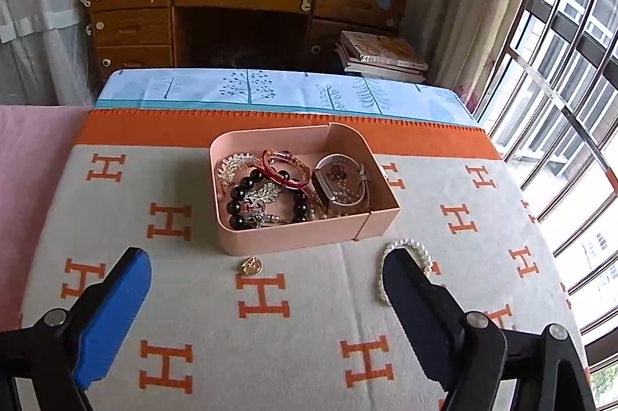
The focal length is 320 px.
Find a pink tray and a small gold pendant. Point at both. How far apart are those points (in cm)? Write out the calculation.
Pink tray: at (310, 143), depth ≈ 38.4 cm
Small gold pendant: at (252, 265), depth ≈ 28.9 cm
Gap in the image plane ≈ 13.7 cm
Depth gap = 38.4 - 28.9 = 9.5 cm
Distance = √(gap in the image plane² + depth gap²) = √(13.7² + 9.5²) = 16.7 cm
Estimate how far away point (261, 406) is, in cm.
20.4
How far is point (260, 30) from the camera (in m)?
1.369
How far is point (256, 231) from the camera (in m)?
0.270
